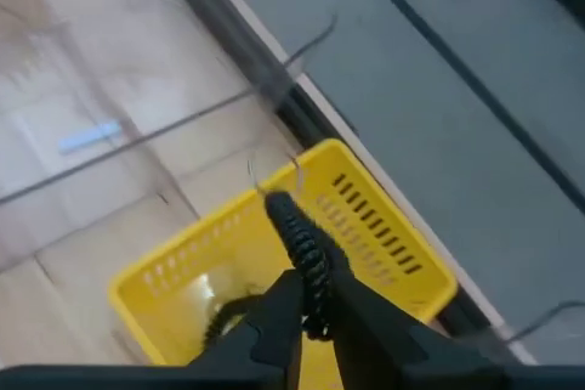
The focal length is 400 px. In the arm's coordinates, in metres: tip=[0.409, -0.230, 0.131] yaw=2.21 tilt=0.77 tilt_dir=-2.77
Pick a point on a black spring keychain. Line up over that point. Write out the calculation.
Black spring keychain: pixel (305, 258)
Going straight down, the gripper lands at: (237, 332)
Gap right in the image ~ -0.004 m
Gap up in the image ~ 0.007 m
Image right, in the arm's axes = (cos(yaw), sin(yaw)) = (cos(2.21), sin(2.21)) = (-0.597, 0.803)
Image up, in the arm's axes = (-sin(yaw), cos(yaw)) = (-0.803, -0.597)
Move = gap right * image right + gap up * image up = -0.004 * (-0.597, 0.803) + 0.007 * (-0.803, -0.597) = (-0.003, -0.007) m
Goal = tip + move = (0.409, -0.230) + (-0.003, -0.007) = (0.406, -0.237) m
Length of the move = sqrt((-0.003)**2 + (-0.007)**2) = 0.008 m
Lined up before moving (within 0.02 m)? 0.008 < 0.02, so yes
